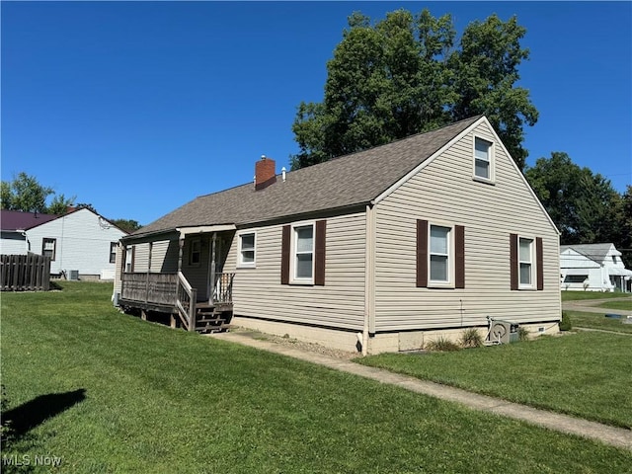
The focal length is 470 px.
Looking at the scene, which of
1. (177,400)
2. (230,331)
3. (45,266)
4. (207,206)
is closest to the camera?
(177,400)

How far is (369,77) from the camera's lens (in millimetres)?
30312

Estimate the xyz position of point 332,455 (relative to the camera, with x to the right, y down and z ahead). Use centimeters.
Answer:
(15, 201, 432)

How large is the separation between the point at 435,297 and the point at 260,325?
16.2 ft

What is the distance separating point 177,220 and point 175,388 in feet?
48.0

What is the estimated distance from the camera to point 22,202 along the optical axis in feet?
196

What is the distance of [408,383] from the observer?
7.51 meters

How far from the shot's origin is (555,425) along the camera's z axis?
552cm

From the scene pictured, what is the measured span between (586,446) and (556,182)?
7523 cm

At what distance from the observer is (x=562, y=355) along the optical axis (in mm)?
10320

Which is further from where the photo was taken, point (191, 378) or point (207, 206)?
point (207, 206)

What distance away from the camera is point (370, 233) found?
1019cm

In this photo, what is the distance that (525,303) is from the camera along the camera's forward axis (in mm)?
14188

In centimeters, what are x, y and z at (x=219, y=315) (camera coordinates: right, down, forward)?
(-279, 228, 1365)

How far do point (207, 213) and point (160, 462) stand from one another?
1499 cm

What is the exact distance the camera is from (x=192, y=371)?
24.6 ft

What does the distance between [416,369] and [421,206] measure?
437 centimetres

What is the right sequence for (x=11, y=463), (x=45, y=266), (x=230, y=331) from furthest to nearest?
1. (x=45, y=266)
2. (x=230, y=331)
3. (x=11, y=463)

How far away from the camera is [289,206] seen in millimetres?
13148

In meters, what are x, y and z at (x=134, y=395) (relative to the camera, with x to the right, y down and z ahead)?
(-2.31, 2.02, 6.00)

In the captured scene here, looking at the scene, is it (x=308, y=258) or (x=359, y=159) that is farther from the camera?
(x=359, y=159)

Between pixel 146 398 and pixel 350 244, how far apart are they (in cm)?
591
